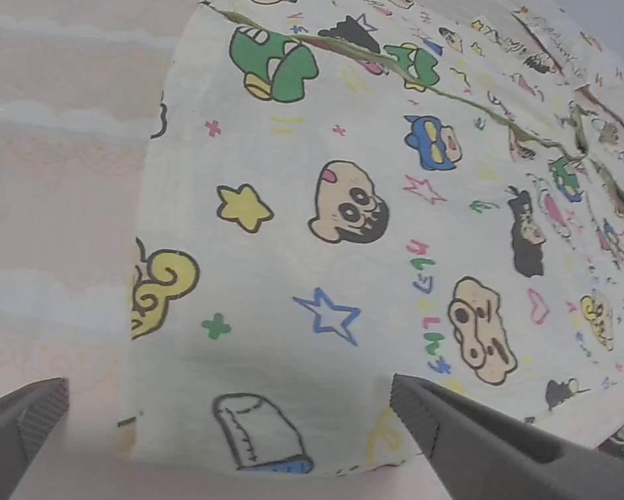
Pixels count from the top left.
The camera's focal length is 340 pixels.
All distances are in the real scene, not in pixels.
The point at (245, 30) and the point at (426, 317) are 150 mm apart.
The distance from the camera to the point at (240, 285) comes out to 113 mm.
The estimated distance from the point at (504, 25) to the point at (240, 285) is 797 mm.
